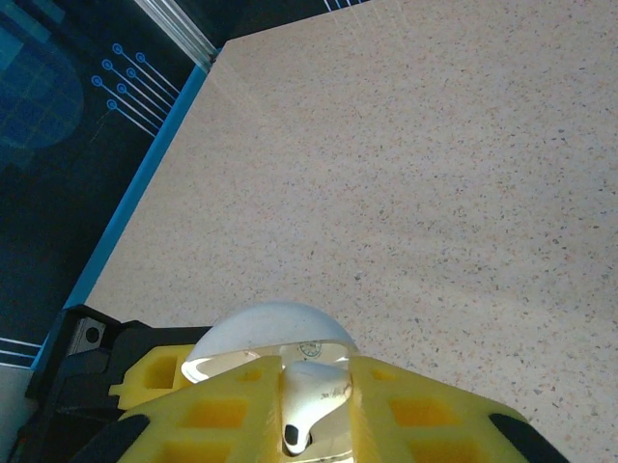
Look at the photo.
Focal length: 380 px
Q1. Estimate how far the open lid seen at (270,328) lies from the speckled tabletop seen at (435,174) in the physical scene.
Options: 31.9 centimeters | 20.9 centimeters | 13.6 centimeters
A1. 31.9 centimeters

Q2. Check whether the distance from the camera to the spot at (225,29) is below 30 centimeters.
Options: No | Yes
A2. No

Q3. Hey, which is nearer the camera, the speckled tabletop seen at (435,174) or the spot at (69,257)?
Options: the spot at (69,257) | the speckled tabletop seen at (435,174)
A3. the speckled tabletop seen at (435,174)

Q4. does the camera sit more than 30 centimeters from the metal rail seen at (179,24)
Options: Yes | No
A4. Yes

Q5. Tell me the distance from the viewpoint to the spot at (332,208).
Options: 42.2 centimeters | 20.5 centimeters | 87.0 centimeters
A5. 42.2 centimeters

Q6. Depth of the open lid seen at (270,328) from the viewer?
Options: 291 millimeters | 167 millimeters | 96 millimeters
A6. 96 millimeters

